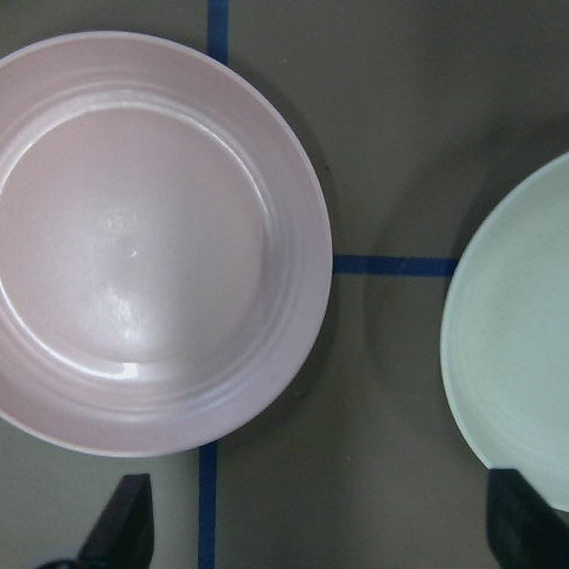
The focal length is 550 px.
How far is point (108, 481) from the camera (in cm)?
30.7
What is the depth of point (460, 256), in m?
0.30
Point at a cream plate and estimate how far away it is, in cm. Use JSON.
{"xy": [567, 333], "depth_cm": 29.7}
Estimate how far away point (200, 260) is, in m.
0.28
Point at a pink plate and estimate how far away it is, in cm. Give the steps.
Pixel: (117, 237)
Edges: (117, 32), (117, 456)
Apparent span = 456 − 32 = 424 px
True span ≈ 20.4 cm
Depth = focal length × true span ÷ apparent span = 550 × 20.4 ÷ 424 = 26.5 cm
